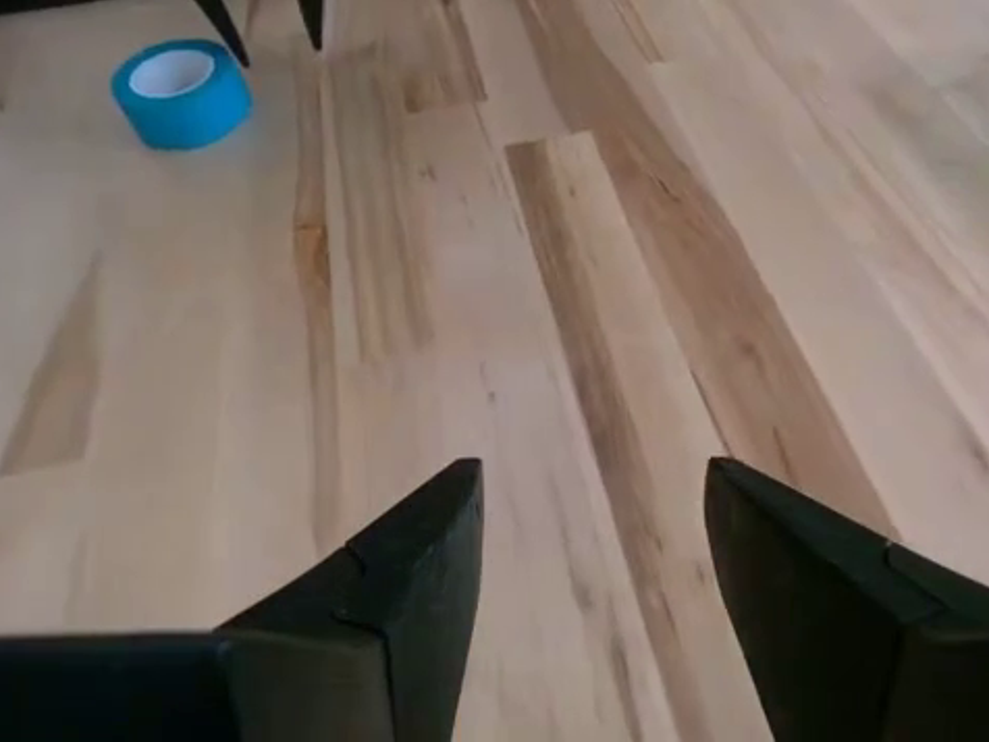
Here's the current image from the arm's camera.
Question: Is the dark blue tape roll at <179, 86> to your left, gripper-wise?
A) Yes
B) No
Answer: A

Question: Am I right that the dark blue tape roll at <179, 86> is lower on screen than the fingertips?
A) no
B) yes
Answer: A

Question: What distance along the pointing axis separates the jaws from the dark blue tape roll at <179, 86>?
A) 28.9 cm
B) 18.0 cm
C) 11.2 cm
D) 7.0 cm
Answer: A

